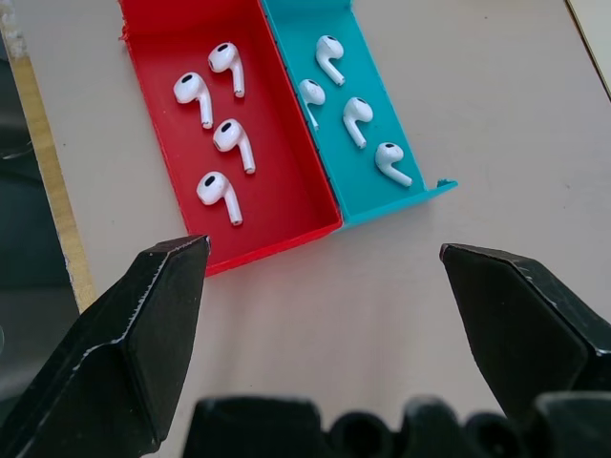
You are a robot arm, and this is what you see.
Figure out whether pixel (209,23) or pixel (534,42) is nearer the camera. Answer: pixel (209,23)
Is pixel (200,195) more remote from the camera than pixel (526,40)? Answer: no
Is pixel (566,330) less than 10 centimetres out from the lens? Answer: yes
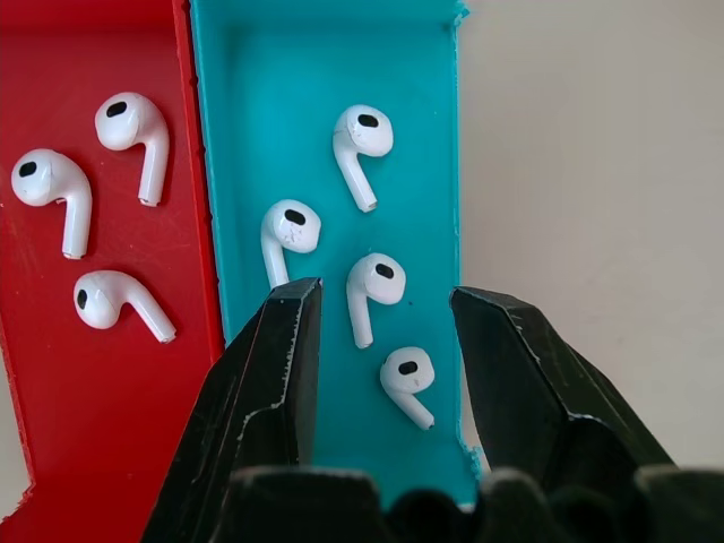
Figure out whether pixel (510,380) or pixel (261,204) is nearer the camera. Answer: pixel (510,380)
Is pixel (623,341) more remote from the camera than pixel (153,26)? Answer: yes
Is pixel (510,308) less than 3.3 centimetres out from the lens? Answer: no
